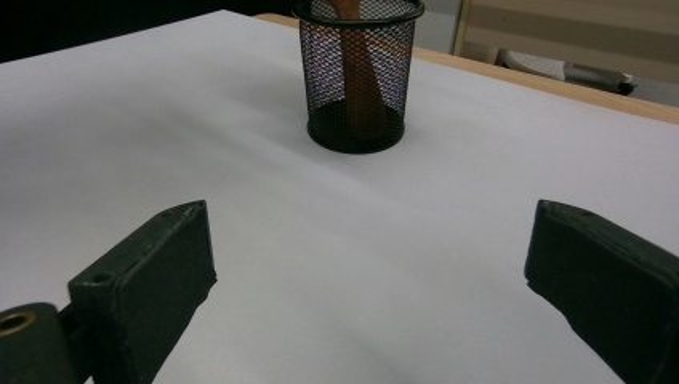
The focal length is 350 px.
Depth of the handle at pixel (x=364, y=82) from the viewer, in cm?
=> 23.7 centimetres.
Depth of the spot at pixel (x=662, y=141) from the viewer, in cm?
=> 28.4 centimetres.
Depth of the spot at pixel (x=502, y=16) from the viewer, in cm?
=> 127.0 centimetres.
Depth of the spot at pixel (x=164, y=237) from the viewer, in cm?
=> 7.2 centimetres.
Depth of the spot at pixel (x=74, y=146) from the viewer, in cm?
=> 28.5 centimetres.
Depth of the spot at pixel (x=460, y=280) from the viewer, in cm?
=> 18.4 centimetres.
